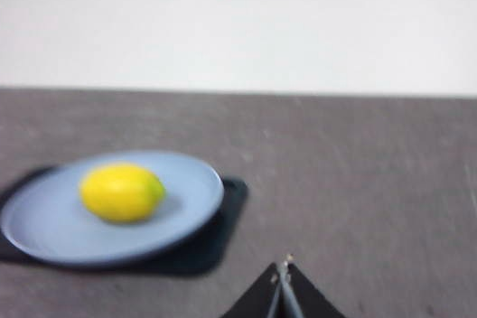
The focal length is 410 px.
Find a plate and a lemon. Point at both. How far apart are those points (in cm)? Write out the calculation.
Plate: pixel (188, 206), depth ≈ 41.8 cm
Lemon: pixel (122, 192), depth ≈ 36.5 cm
Offset across the image ≈ 4.8 cm
Depth offset = 41.8 − 36.5 = 5.3 cm
Total distance = √(offset across the image² + depth offset²) = √(4.8² + 5.3²) = 7.2 cm
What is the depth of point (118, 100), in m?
0.721
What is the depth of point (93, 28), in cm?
72.7
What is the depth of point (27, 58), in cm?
76.3
